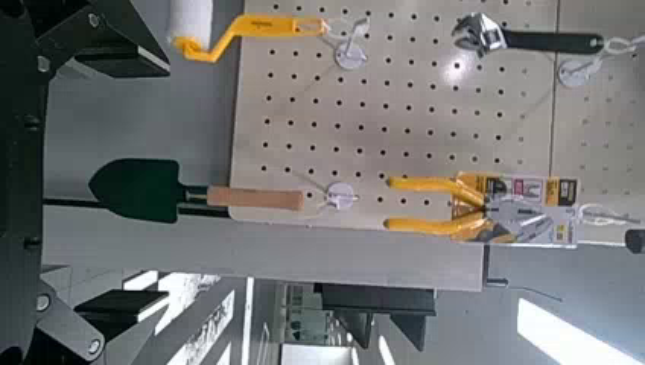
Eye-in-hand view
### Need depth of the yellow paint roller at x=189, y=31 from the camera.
Looks like 0.314 meters.

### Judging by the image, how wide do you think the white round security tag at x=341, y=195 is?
I'd estimate 0.033 meters.

